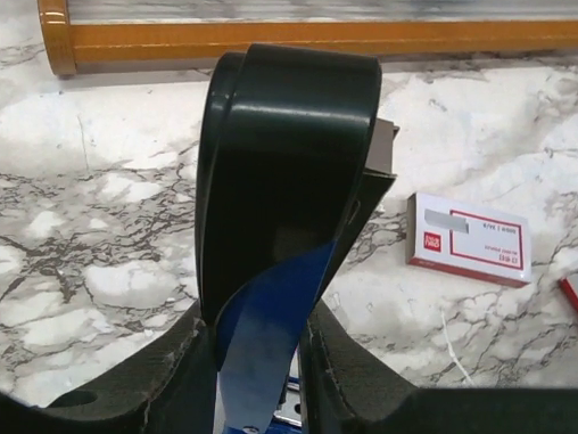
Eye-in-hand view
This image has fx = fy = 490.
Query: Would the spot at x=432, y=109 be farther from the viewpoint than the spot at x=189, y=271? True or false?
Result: True
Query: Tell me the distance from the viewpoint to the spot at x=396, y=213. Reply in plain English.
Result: Estimated at 27 cm.
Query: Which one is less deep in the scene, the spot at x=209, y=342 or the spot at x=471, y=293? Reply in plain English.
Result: It looks like the spot at x=209, y=342 is nearer.
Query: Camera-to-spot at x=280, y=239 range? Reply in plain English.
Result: It's 8 cm away.
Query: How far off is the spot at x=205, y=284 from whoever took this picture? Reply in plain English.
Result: About 10 cm from the camera.
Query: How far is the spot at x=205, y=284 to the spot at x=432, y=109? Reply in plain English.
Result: roughly 25 cm
